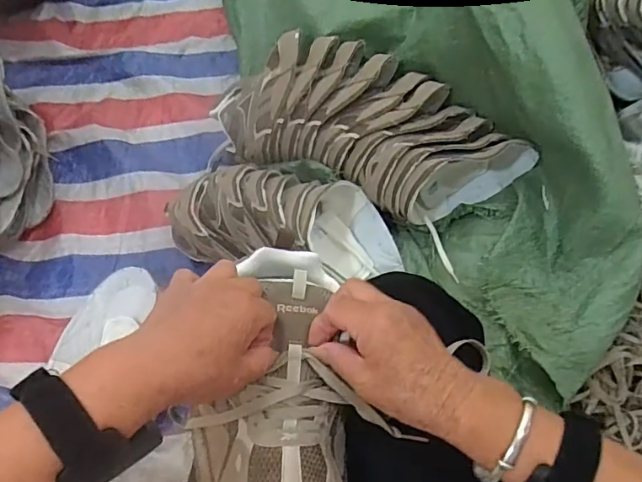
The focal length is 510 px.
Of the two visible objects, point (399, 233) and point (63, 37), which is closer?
point (399, 233)

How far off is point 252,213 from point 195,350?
47.3cm

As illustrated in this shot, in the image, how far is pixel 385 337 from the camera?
13.12 inches

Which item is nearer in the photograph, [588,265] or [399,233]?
[588,265]

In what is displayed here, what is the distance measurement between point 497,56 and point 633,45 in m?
0.326

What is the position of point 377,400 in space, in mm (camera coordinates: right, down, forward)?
(38, 106, 336)

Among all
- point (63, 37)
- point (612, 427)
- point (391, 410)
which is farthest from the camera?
point (63, 37)

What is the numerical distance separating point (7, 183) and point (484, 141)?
0.801 m

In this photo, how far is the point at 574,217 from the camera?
2.423ft

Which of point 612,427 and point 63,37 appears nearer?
point 612,427

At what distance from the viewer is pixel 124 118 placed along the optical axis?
101.9cm

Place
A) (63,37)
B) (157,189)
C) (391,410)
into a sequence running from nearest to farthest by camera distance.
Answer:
1. (391,410)
2. (157,189)
3. (63,37)

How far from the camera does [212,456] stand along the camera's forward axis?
39.4 cm

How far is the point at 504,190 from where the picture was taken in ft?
2.857

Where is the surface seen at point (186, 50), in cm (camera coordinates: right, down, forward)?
(-28.8, -40.8, 108.5)

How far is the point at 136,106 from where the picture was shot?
103.4 cm

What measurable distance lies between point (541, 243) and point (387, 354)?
1.812ft

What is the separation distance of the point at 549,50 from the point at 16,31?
3.490 ft

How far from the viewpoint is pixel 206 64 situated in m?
1.080

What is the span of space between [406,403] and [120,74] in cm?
99.8

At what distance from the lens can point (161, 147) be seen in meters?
0.985

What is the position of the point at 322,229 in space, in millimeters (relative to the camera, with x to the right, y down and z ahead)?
(2, -19, 860)

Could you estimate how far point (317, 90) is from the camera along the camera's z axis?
827mm
